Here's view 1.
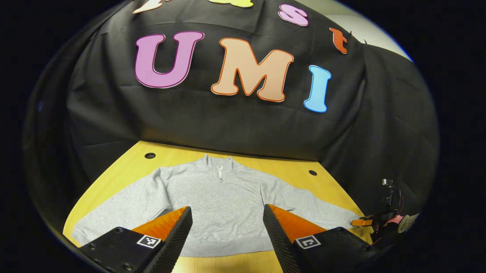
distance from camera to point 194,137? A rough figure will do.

65 cm

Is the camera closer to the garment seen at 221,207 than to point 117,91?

yes

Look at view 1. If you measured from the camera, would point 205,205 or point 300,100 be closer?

point 205,205

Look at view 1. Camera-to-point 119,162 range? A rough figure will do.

42 cm

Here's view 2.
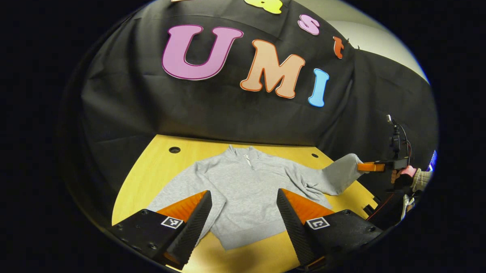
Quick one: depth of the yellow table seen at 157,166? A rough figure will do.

39 cm

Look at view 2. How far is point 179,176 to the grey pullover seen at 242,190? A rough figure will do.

21 cm

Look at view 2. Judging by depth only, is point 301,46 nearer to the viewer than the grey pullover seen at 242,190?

no

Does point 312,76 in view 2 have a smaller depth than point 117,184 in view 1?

no

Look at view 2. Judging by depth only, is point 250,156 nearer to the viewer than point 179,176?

no

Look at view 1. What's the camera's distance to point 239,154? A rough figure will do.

73 cm

